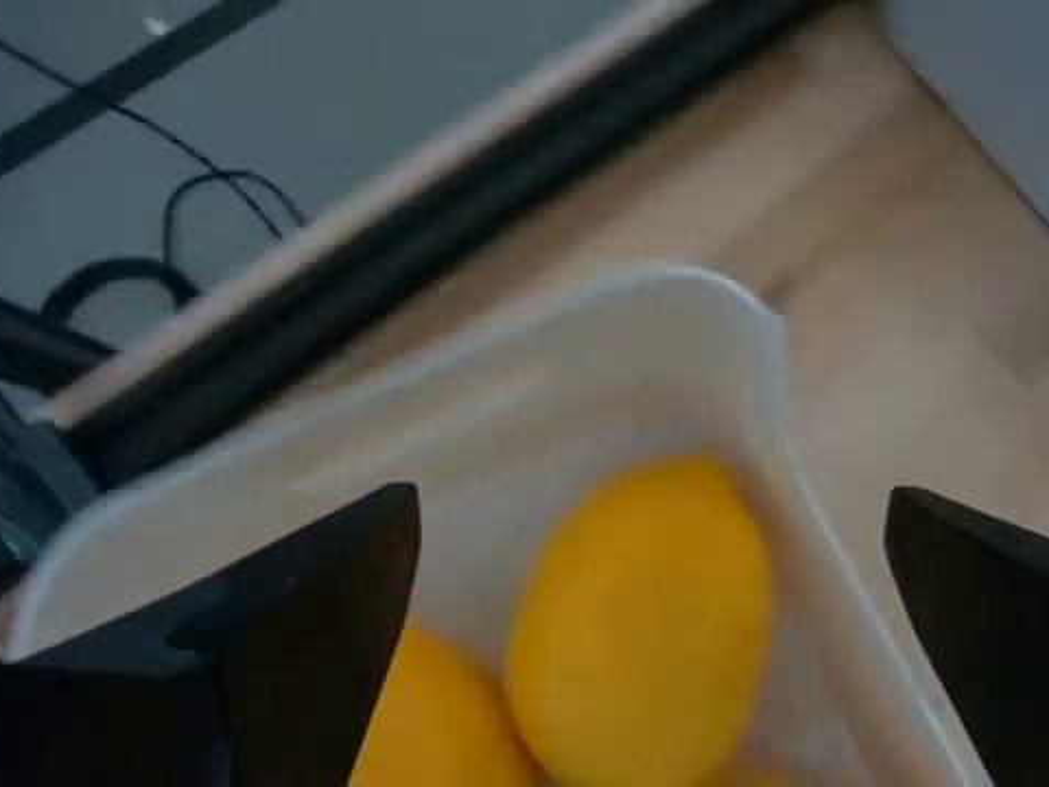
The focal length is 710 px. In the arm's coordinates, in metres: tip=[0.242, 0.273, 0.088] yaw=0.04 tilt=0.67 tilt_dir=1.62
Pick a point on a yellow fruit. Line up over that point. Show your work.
Yellow fruit: pixel (643, 626)
Going straight down, the gripper lands at: (654, 552)
Error right in the picture ≈ -0.003 m
Error up in the picture ≈ -0.015 m
Picture right, in the arm's axes = (cos(yaw), sin(yaw)) = (cos(0.04), sin(0.04)) = (0.999, 0.040)
Picture up, in the arm's axes = (-sin(yaw), cos(yaw)) = (-0.040, 0.999)
Move = error right · picture right + error up · picture up = -0.003 · (0.999, 0.040) + (-0.015) · (-0.040, 0.999) = (-0.002, -0.015) m
Goal = tip + move = (0.242, 0.273) + (-0.002, -0.015) = (0.240, 0.258) m
Distance to move = √((-0.002)² + (-0.015)²) = 0.015 m
Lined up before moving (within 0.02 m)? 0.015 < 0.02, so yes
